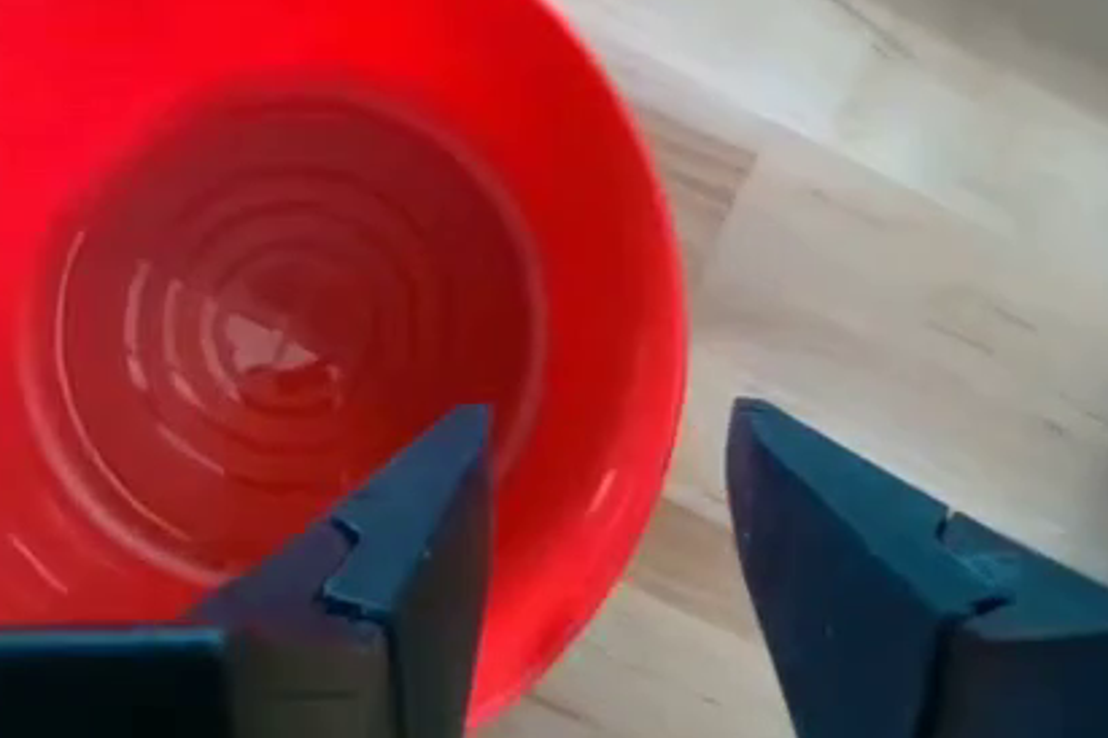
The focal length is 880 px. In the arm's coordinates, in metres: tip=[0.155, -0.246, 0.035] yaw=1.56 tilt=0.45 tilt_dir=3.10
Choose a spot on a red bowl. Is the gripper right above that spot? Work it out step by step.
Red bowl: pixel (206, 203)
Where the gripper would land: (600, 425)
Gap right in the picture ≈ -0.067 m
Gap up in the picture ≈ 0.037 m
Picture right, in the arm's axes = (cos(yaw), sin(yaw)) = (cos(1.56), sin(1.56)) = (0.011, 1.000)
Picture up, in the arm's axes = (-sin(yaw), cos(yaw)) = (-1.000, 0.011)
Move = gap right × picture right + gap up × picture up = -0.067 × (0.011, 1.000) + 0.037 × (-1.000, 0.011) = (-0.038, -0.067) m
Goal = tip + move = (0.155, -0.246) + (-0.038, -0.067) = (0.117, -0.313) m
Distance to move = √((-0.038)² + (-0.067)²) = 0.077 m
Lined up (within 0.02 m)? 0.077 ≥ 0.02, so no
